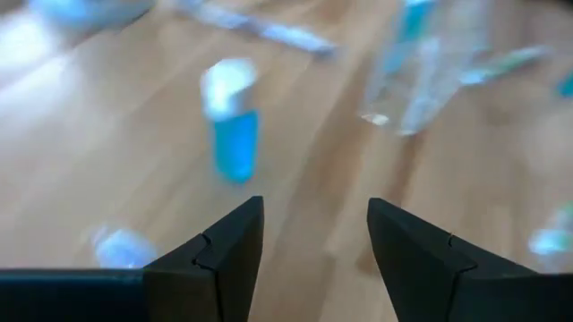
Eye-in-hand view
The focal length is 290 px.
- Tell me the along-axis distance from the gripper's tips to the small blue bottle. Give it in millimetres.
- Approximately 72mm
- Horizontally speaking, is the small blue bottle right of the tool tip? (yes/no)
- No
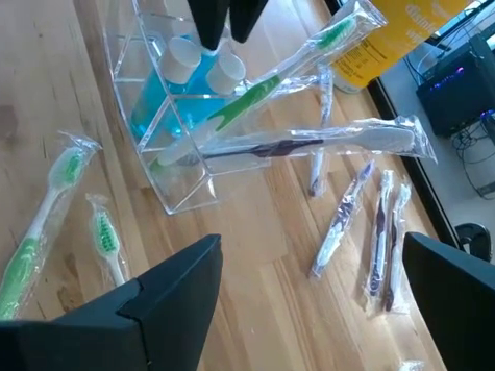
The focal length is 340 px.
- Tell me the along-axis distance from the gripper's tips to the purple toothbrush located at (x=301, y=141). Give it in millimetres.
- Approximately 129mm
